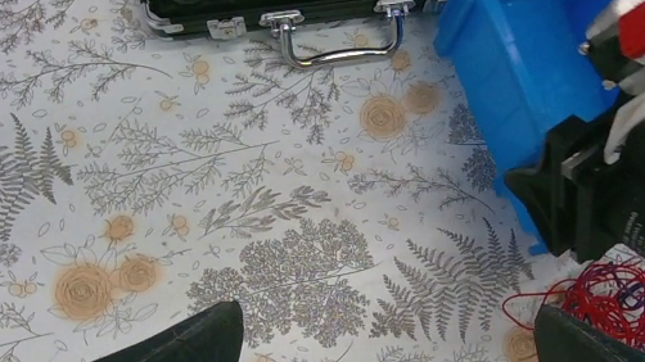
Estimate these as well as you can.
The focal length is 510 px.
**A hand reaching in from which edge of the photo is less likely to knock the blue bin near x=524, y=0, right or left?**
left

**Should someone behind the camera, looking the same way, grab the blue bin near x=524, y=0 with their right or left hand to avoid reaching across their body?**
right

